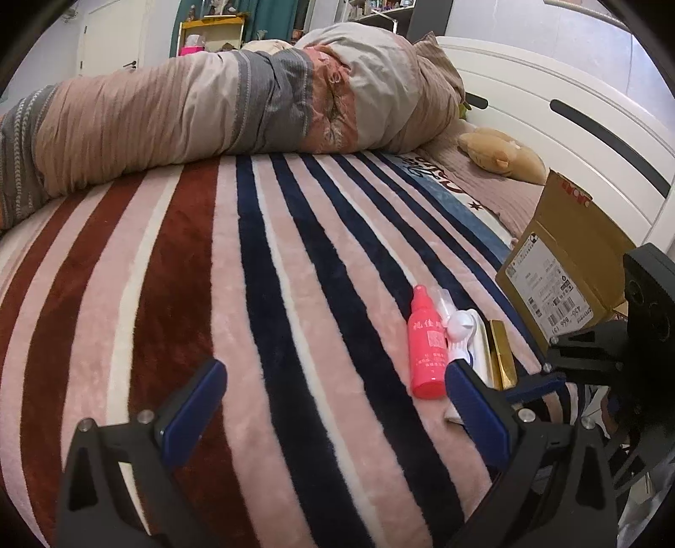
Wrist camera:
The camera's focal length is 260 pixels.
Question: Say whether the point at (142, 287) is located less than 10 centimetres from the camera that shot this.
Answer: no

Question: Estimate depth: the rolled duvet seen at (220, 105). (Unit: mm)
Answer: 336 millimetres

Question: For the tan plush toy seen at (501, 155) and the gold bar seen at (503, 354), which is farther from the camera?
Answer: the tan plush toy

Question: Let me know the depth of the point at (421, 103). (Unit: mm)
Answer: 486 millimetres

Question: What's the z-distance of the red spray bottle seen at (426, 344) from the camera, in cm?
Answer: 19.2 centimetres

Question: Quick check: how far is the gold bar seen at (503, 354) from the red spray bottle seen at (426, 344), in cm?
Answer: 9.5 centimetres

